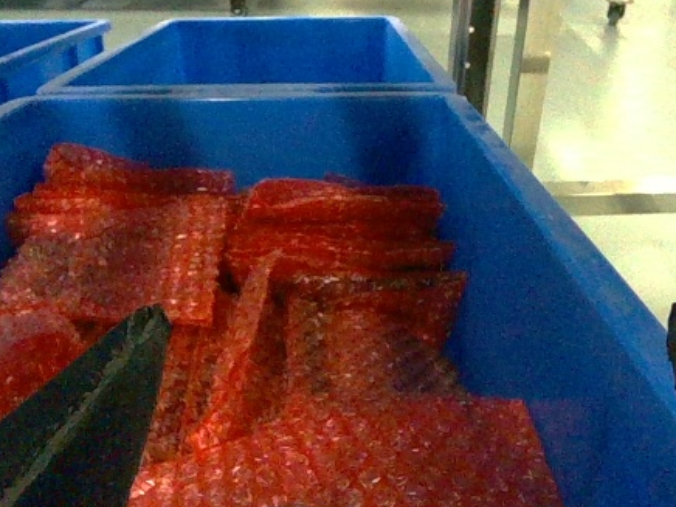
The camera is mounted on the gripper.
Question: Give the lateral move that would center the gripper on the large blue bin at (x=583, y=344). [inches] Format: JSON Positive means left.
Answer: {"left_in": -2.7}

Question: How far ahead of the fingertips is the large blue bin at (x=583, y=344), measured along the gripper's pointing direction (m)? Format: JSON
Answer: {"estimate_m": 0.087}

